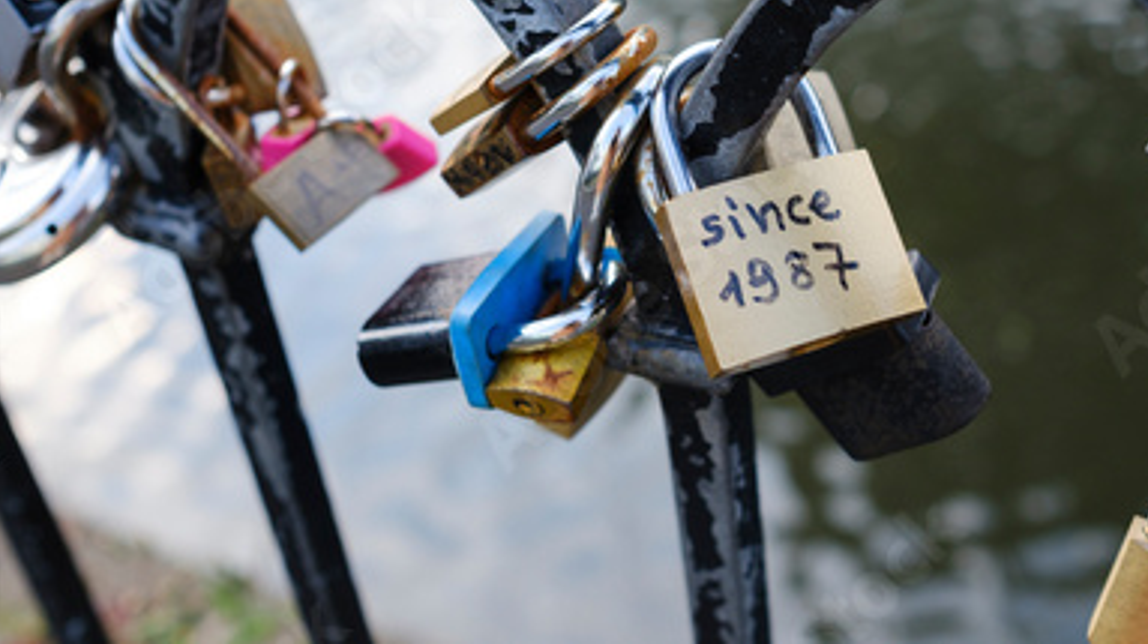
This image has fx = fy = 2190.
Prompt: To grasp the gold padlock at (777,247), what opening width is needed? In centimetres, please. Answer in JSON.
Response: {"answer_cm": 4.6}

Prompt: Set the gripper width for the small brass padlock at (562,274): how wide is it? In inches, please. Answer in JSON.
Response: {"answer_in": 1.1}

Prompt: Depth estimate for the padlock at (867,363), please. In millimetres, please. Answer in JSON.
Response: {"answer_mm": 435}

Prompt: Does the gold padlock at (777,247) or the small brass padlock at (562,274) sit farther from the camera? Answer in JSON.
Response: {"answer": "small brass padlock"}

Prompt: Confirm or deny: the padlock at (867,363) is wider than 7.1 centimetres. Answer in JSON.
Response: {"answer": false}

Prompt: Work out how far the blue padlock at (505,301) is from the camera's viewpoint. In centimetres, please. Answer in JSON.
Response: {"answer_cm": 45.2}

